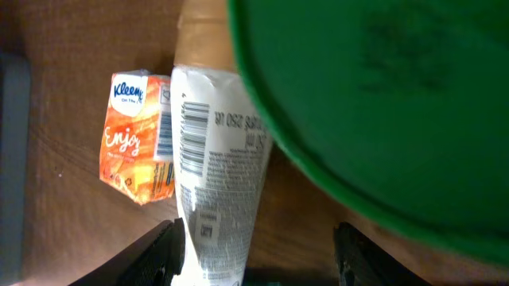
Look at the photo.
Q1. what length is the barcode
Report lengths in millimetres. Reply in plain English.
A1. around 25 mm

